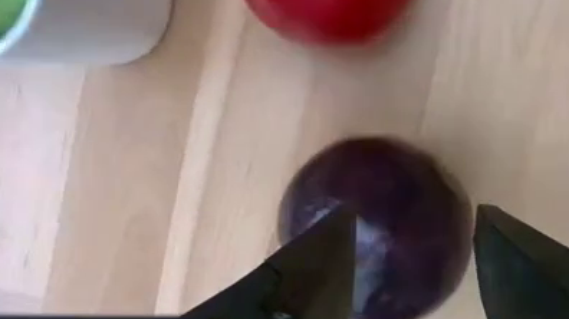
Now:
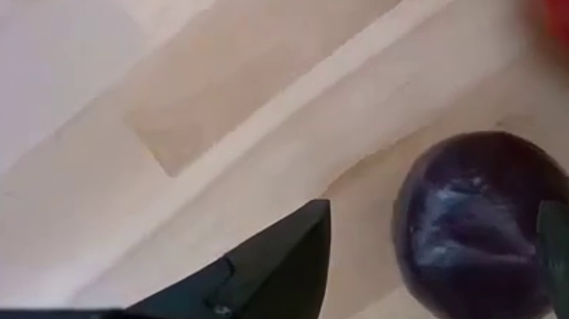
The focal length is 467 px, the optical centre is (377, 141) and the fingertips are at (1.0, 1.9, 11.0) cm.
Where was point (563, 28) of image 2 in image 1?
[307, 37]
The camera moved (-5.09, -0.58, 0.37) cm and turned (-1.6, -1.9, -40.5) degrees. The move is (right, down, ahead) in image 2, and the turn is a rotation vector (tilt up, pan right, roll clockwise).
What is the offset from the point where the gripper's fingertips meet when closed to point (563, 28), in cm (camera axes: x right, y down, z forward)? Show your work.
In image 1: (307, 37)
Lens distortion: small
Corrected for the turn = (307, 37) rotated by (1.6, 1.9, 40.5) degrees = (410, 9)
Parallax in x = 410 - 563 = -153 px
Pixels from centre = 410 - 377 = 33 px
Depth = (focal length * move right - pixels from centre * move ahead) / parallax = (467 * (-5.09) - 33 * 0.37) / (-153) = (-2377.03 - 12.21) / (-153) = -2389.24 / (-153) = 15.6 cm
Right of the camera = (x - centre x) * depth / focal length = (563 - 377) * 15.6 / 467 = 6.2 cm
Down from the camera = (y - centre y) * depth / focal length = (28 - 141) * 15.6 / 467 = -3.8 cm
From the fingertips = (right, down, depth) - fingertips = (6.2, -3.8, 15.6) - (1.0, 1.9, 11.0) = (5.2, -5.7, 4.6) cm
If I closed now, would that point be between the fingertips? no
